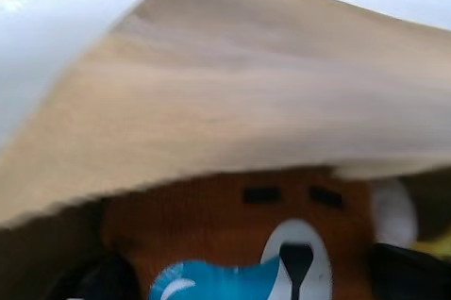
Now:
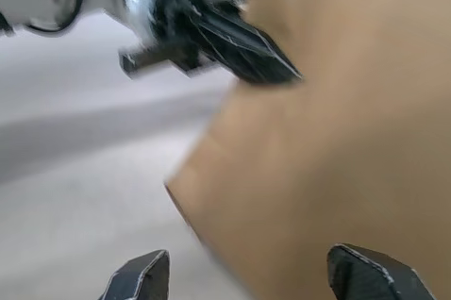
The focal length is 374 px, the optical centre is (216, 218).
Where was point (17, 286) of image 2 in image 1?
out of view
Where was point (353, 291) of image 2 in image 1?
on the gripper
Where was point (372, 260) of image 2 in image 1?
on the gripper
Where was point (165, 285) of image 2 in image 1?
on the gripper
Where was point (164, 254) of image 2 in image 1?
on the gripper
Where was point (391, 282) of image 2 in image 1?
on the gripper
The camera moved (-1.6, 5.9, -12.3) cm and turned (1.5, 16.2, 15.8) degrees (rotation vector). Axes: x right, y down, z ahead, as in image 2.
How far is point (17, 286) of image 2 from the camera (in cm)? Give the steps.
Same point in image 1: out of view, so can't triangulate
Depth by eye: about 21.8 cm
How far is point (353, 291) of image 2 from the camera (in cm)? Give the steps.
Same point in image 1: it moves with the camera, so can't triangulate
Depth by eye: about 8.9 cm
